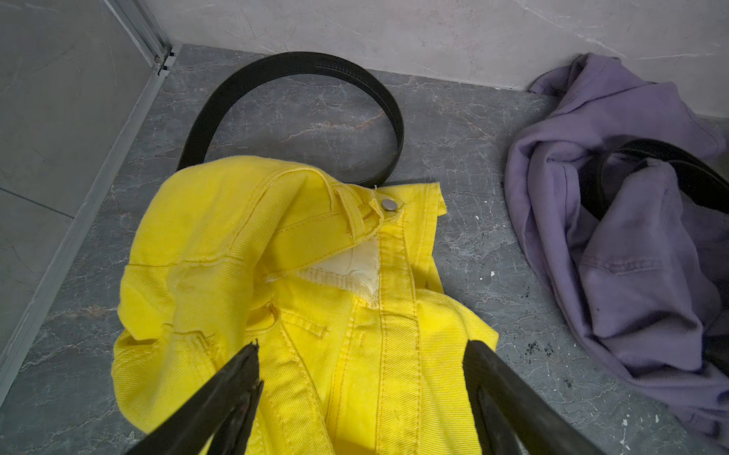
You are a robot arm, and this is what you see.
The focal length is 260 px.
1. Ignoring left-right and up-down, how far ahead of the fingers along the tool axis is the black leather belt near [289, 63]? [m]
Approx. 0.385 m.
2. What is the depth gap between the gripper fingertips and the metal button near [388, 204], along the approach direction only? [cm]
Approx. 17.3 cm.
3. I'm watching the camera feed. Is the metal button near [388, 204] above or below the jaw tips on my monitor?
Above.
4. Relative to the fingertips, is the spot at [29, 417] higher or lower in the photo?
Lower.
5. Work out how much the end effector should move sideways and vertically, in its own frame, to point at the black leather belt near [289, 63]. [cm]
11.3 cm left, then 10.8 cm up.
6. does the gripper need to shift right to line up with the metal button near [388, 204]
Yes.
